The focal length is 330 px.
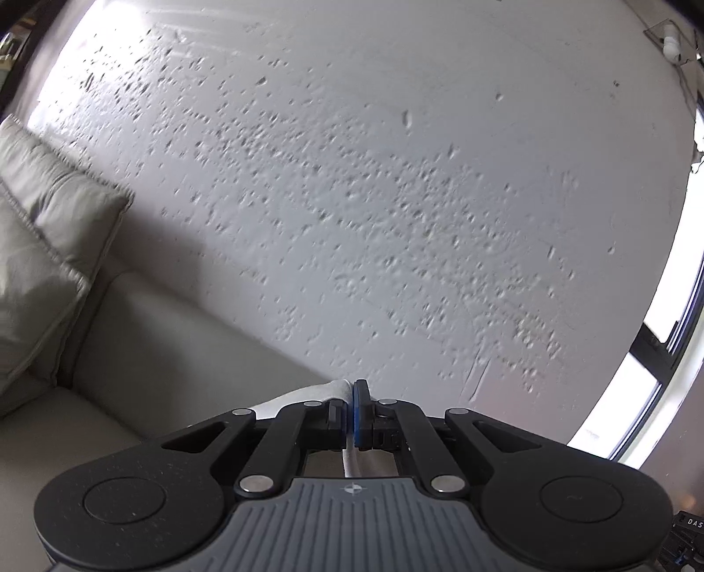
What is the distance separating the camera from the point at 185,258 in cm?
66.4

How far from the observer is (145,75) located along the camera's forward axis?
56.3 cm

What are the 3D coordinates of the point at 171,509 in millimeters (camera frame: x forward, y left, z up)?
(47, 35, -38)

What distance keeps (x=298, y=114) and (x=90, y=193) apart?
1.578ft

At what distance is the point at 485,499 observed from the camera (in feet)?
0.177

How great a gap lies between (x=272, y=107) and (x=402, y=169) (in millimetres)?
313

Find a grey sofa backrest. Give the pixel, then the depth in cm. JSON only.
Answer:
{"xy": [176, 348], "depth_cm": 57.5}

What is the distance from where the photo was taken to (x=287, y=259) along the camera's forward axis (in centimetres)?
65.9

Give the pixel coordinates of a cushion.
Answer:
[45,251]

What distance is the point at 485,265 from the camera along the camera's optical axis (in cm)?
64.4

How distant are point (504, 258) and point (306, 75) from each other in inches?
22.86

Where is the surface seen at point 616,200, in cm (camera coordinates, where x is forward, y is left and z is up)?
(59.1, -64.6, 27.2)

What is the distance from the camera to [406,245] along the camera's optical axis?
2.111 ft

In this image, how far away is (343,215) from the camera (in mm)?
635

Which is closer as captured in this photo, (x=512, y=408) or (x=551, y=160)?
(x=551, y=160)

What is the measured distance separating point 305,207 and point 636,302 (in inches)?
34.63

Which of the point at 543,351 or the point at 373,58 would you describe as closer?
the point at 373,58

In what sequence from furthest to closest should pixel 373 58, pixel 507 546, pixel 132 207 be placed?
pixel 132 207
pixel 373 58
pixel 507 546

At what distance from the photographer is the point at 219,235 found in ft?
2.141
